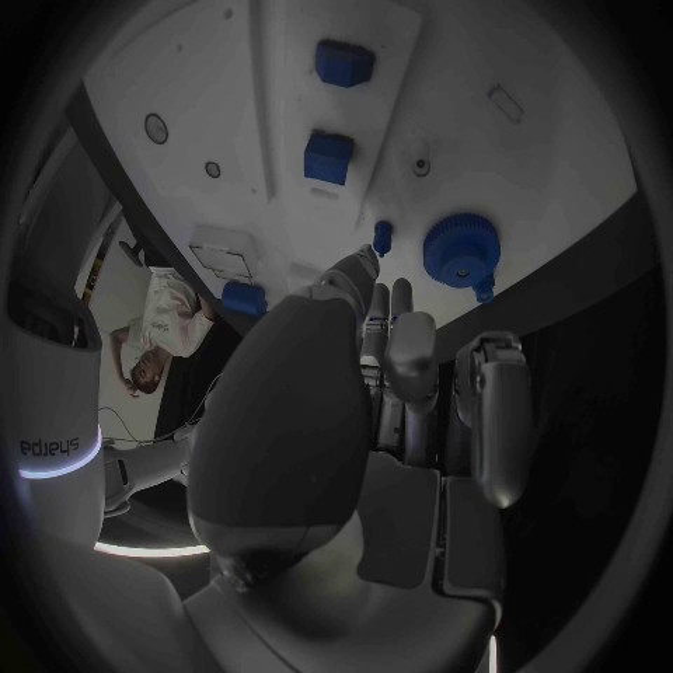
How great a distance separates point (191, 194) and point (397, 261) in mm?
186

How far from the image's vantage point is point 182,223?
153 mm

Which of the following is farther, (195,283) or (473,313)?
(195,283)

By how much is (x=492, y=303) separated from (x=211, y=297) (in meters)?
0.49

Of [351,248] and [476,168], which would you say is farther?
[351,248]

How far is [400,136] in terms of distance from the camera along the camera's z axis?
0.249 feet

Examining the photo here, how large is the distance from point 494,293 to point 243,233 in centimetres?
26.0

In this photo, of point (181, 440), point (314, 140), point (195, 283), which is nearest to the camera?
point (314, 140)

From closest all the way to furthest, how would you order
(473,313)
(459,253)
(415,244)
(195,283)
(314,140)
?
(314,140) → (459,253) → (415,244) → (473,313) → (195,283)

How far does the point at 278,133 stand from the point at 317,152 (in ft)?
0.12

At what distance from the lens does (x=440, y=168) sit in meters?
0.08

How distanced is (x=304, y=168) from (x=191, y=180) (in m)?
0.10

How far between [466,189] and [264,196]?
135mm

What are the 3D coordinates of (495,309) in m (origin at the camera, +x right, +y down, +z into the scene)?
(0.185, -0.027, 0.178)

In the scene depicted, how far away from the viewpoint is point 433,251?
12.6 cm

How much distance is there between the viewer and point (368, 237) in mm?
148

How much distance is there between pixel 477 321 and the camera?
0.21 m

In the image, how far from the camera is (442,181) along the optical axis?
0.296 feet

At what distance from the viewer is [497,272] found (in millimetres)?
133

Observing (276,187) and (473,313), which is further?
(473,313)

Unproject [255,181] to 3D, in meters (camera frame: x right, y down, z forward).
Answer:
(-0.056, -0.084, 0.104)

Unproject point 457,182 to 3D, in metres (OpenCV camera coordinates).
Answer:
(0.072, -0.075, 0.087)

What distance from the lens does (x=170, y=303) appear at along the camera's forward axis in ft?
3.05
